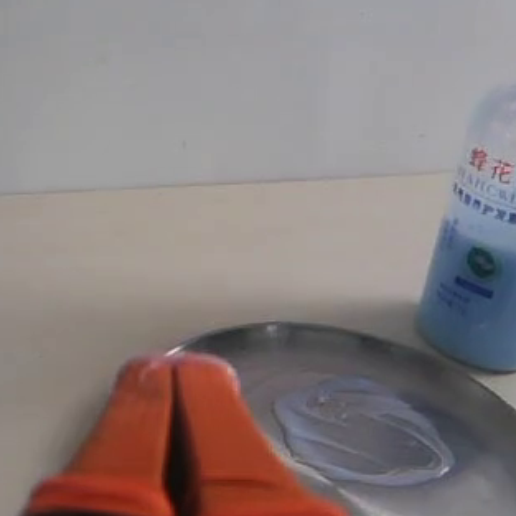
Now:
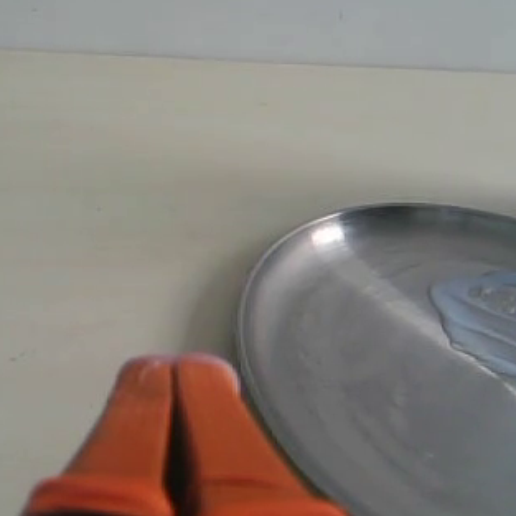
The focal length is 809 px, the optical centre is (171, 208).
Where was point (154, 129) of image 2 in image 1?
[17, 271]
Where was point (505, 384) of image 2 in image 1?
[339, 490]
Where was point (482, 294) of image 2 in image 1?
[317, 403]
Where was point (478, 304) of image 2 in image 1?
[315, 413]
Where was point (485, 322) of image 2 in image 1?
[321, 431]
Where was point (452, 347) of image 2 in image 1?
[293, 459]
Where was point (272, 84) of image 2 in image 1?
[126, 212]
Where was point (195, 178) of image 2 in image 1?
[58, 319]
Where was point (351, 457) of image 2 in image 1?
out of view
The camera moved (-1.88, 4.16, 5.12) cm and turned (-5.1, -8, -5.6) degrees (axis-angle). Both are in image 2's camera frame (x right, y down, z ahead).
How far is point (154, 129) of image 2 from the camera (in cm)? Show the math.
In image 1: (17, 271)
Lens distortion: small
With the camera's turn undone = (17, 271) rotated by (5.1, 8, 5.6) degrees = (130, 189)
Disparity in y = 189 - 129 = 60 px
Pixels from centre = 189 - 208 = -19 px
Depth = (focal length × move down - pixels from centre × move ahead) / disparity = (809 × 4.16 - (-19) × 5.12) / 60 = (3365.44 - (-97.28)) / 60 = 3462.72 / 60 = 57.7 cm
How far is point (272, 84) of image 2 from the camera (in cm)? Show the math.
In image 1: (126, 212)
Lens distortion: small
With the camera's turn undone = (126, 212) rotated by (5.1, 8, 5.6) degrees = (242, 141)
Disparity in y = 141 - 84 = 57 px
Pixels from centre = 141 - 208 = -67 px
Depth = (focal length × move down - pixels from centre × move ahead) / disparity = (809 × 4.16 - (-67) × 5.12) / 57 = (3365.44 - (-343.04)) / 57 = 3708.48 / 57 = 65.1 cm
